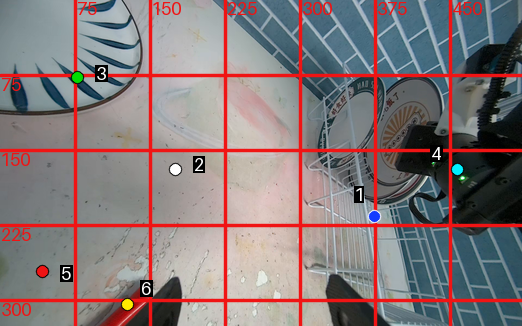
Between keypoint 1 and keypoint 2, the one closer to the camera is keypoint 2.
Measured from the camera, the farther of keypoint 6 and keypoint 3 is keypoint 3.
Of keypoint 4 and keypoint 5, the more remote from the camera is keypoint 4.
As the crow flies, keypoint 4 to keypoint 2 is 28.7 centimeters.
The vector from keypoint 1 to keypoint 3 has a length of 70.8 centimeters.
